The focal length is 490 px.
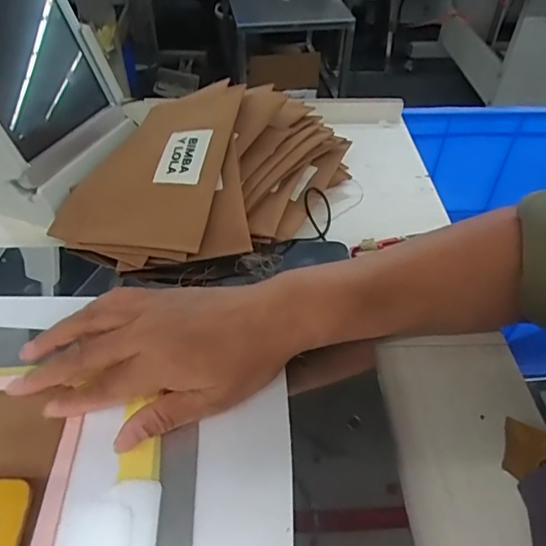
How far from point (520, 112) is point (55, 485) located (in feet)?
2.506

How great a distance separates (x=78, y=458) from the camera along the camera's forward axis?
11.51 inches

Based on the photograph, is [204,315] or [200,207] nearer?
[204,315]

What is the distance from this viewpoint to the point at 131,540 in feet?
0.865

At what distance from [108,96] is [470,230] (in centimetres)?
38.9

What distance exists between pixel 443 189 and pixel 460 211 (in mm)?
58

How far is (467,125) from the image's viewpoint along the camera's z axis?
2.435 ft

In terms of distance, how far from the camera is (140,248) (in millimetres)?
394

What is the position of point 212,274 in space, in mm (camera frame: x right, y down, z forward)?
(-51, 1, 409)

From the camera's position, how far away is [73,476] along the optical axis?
11.27 inches

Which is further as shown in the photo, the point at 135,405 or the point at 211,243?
the point at 211,243

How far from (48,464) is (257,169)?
29.2cm

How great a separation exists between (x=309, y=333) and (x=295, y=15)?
2.328 metres

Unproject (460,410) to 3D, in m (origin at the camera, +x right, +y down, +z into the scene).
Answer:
(0.131, 0.096, 0.340)

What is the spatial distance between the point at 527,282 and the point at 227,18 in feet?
8.267

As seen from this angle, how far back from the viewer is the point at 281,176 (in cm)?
46.5

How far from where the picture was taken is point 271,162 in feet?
1.522

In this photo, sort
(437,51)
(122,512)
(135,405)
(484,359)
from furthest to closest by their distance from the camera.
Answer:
(437,51) > (484,359) > (135,405) > (122,512)

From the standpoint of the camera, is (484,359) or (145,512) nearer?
(145,512)

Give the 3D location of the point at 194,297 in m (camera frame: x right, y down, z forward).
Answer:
(-0.050, 0.016, 0.314)

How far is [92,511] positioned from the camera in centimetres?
27.3

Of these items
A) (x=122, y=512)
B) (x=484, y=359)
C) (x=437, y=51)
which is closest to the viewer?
(x=122, y=512)

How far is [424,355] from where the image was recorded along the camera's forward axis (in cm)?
37.2
